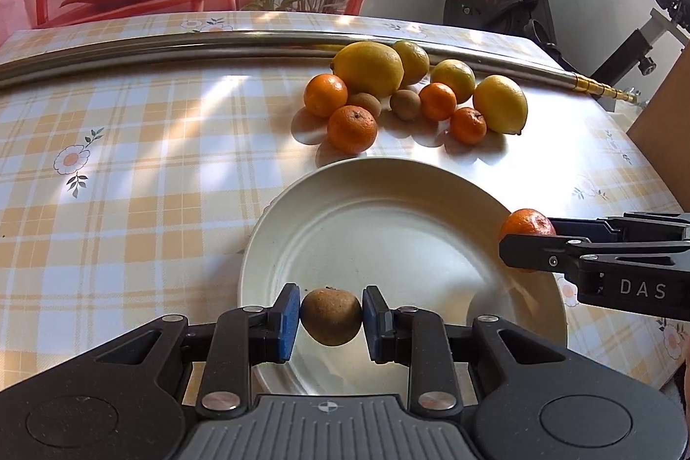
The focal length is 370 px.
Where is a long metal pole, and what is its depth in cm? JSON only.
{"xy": [140, 51], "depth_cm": 29.7}
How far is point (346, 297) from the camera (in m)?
0.14
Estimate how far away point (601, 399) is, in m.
0.05
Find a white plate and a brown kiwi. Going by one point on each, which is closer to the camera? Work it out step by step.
White plate: pixel (385, 208), depth ≈ 24.5 cm
Brown kiwi: pixel (331, 316), depth ≈ 13.6 cm
Depths: 13.6 < 24.5
Closer: brown kiwi
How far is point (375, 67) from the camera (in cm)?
30.0
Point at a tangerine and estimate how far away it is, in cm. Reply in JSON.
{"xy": [525, 220], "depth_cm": 19.1}
